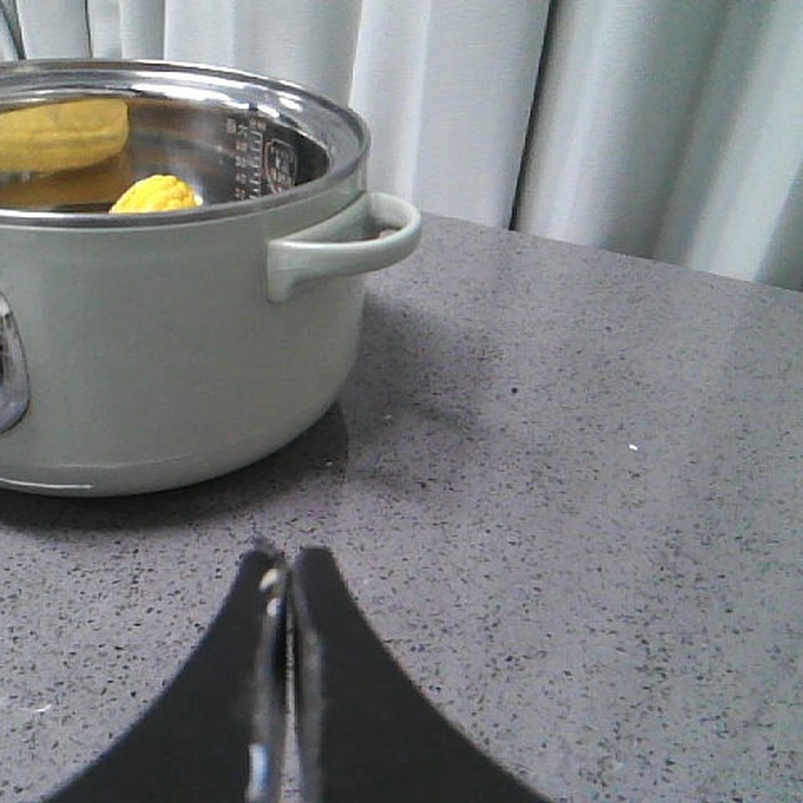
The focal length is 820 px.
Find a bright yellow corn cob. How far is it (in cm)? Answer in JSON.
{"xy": [154, 196], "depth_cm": 40.1}
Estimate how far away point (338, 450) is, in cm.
39.5
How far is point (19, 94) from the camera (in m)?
0.444
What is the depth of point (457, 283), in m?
0.559
